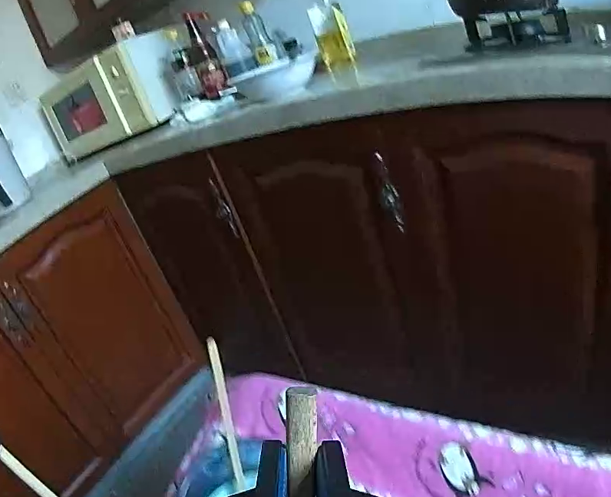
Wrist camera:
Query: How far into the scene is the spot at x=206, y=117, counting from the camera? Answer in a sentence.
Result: The camera is separated from the spot at x=206, y=117 by 103.7 centimetres.
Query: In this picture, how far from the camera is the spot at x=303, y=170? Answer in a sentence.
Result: From the viewpoint of this photo, the spot at x=303, y=170 is 87.6 centimetres away.
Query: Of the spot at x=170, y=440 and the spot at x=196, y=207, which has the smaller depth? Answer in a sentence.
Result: Measured from the camera, the closer of the spot at x=170, y=440 and the spot at x=196, y=207 is the spot at x=196, y=207.
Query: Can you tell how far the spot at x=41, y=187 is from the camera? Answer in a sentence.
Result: Along the camera's viewing axis, the spot at x=41, y=187 is 127.4 centimetres out.
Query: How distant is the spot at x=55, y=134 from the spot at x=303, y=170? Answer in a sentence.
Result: The straight-line distance between the spot at x=303, y=170 and the spot at x=55, y=134 is 110.5 centimetres.
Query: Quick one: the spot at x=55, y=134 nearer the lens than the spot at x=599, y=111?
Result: no
